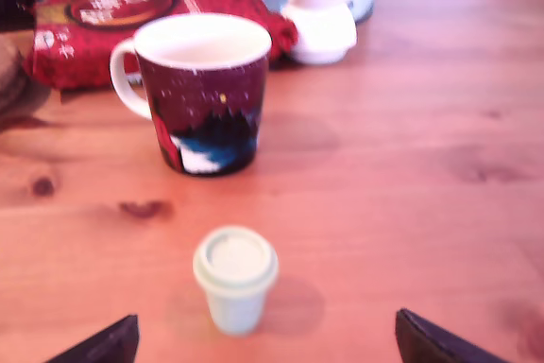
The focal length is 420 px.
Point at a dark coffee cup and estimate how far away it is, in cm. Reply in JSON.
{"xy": [201, 90], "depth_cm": 23.9}
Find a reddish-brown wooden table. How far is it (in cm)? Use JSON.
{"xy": [397, 190], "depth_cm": 28.6}
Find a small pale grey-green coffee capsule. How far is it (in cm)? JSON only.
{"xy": [235, 277], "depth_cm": 17.5}
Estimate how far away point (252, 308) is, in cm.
19.1
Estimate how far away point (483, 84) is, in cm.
40.2
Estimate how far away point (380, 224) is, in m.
0.262
